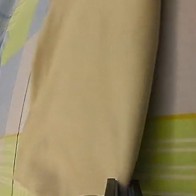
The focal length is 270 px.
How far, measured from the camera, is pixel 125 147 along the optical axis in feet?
0.520

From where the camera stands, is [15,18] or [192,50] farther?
[15,18]

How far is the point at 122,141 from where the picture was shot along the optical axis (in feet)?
0.527

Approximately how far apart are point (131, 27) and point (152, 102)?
0.053m

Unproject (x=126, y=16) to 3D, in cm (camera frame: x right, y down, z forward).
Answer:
(1.9, -5.8, 18.6)

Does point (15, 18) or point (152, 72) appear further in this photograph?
point (15, 18)

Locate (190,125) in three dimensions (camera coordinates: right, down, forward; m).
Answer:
(0.054, 0.016, 0.153)

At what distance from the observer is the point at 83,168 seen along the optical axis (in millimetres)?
184

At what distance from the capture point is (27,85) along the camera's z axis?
0.383 meters

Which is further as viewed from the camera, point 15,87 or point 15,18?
point 15,18

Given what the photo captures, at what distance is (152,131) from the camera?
0.550 feet

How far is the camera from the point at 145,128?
17.0 cm

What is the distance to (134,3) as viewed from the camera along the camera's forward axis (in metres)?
0.186

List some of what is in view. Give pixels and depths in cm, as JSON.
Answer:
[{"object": "beige cloth", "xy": [91, 63], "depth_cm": 20.8}]

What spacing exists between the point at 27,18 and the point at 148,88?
39.4cm

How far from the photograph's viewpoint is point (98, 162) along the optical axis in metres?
0.173

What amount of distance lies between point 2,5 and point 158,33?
0.575m
